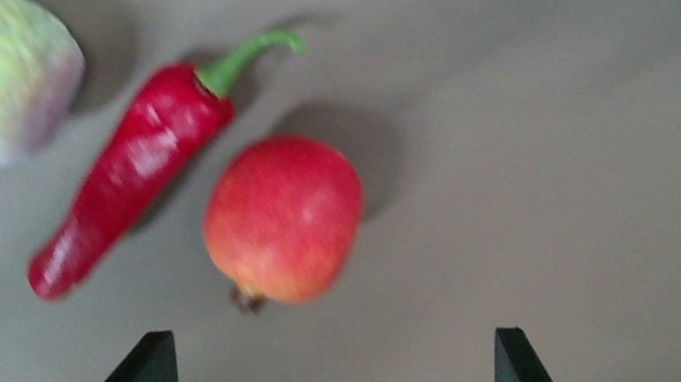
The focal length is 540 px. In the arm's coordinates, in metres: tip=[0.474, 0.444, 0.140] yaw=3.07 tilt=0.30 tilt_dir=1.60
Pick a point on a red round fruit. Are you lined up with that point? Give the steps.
Red round fruit: pixel (283, 218)
Going straight down, the gripper lands at: (338, 203)
Error right in the picture ≈ -0.024 m
Error up in the picture ≈ -0.003 m
Picture right, in the arm's axes = (cos(yaw), sin(yaw)) = (cos(3.07), sin(3.07)) = (-0.997, 0.072)
Picture up, in the arm's axes = (-sin(yaw), cos(yaw)) = (-0.072, -0.997)
Move = error right × picture right + error up × picture up = -0.024 × (-0.997, 0.072) + (-0.003) × (-0.072, -0.997) = (0.024, 0.001) m
Goal = tip + move = (0.474, 0.444) + (0.024, 0.001) = (0.498, 0.445) m
Distance to move = √(0.024² + 0.001²) = 0.024 m
Lined up (within 0.02 m)? 0.024 ≥ 0.02, so no
